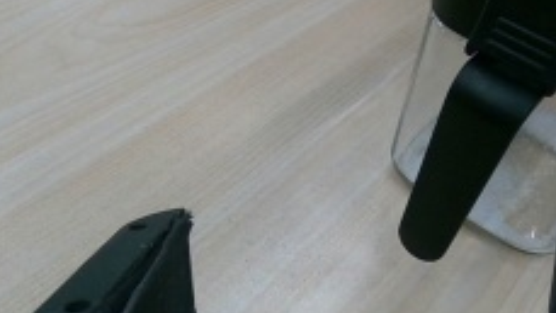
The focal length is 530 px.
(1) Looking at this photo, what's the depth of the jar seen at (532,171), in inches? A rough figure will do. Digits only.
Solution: 6
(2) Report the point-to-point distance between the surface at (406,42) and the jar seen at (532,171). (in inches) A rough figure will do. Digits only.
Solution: 5
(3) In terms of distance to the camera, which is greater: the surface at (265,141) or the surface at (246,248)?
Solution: surface at (265,141)
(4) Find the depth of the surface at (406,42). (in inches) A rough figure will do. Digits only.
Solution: 10
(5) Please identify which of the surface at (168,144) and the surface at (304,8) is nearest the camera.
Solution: surface at (168,144)
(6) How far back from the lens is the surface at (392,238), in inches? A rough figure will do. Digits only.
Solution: 7
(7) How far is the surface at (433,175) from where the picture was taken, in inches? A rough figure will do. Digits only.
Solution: 5
